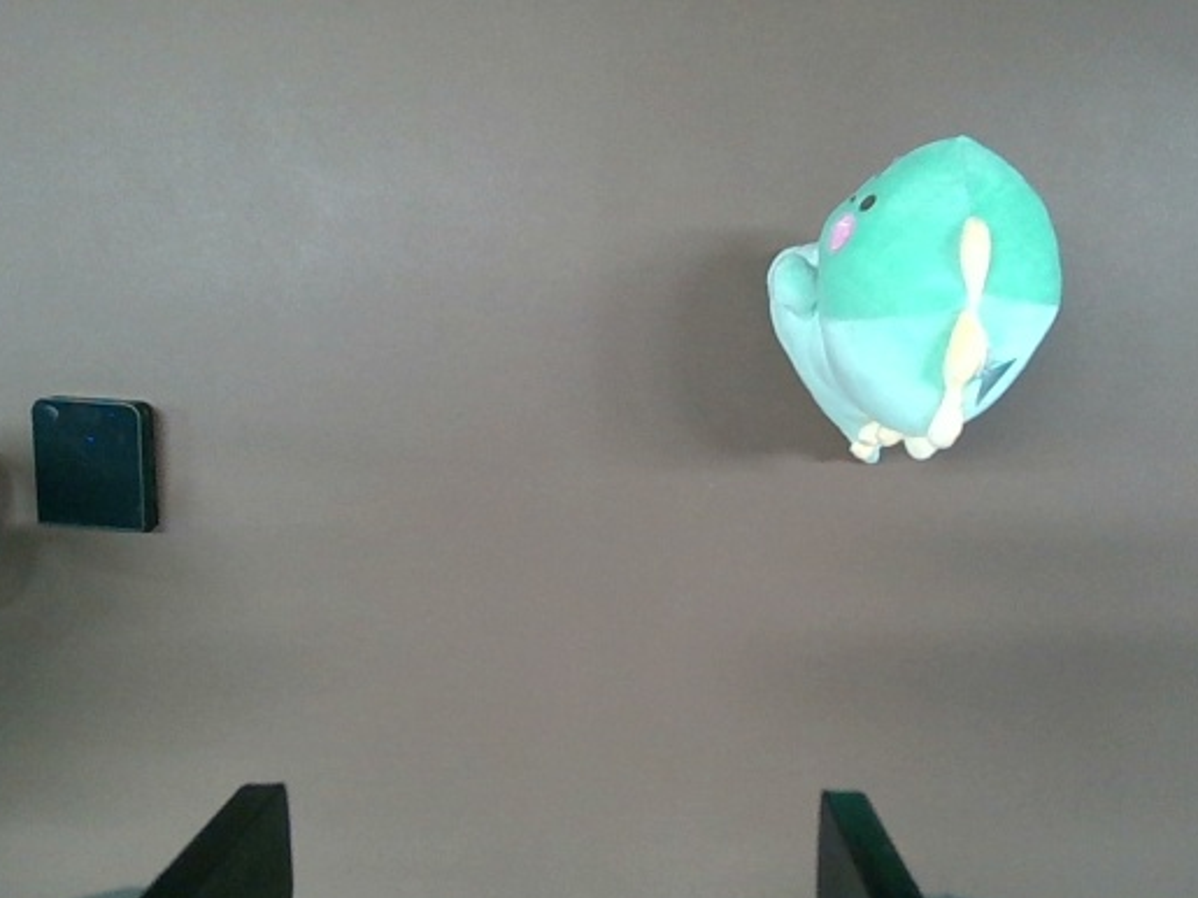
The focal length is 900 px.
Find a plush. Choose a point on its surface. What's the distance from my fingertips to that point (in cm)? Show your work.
Where the fingertips would meet: pixel (563, 813), depth ≈ 16.4 cm
Plush: pixel (920, 305), depth ≈ 37.1 cm
Forward = object depth - fingertip depth = 37.1 - 16.4 = 20.7 cm
Right of the fingertips ≈ 13.4 cm
Down from the fingertips ≈ -13.4 cm
Total distance = sqrt(forward^2 + right^2 + down^2) = sqrt(20.7^2 + 13.4^2 + (-13.4)^2) = 28.1 cm
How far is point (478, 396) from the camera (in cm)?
56.5
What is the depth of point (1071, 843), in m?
0.59
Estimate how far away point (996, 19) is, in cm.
51.0
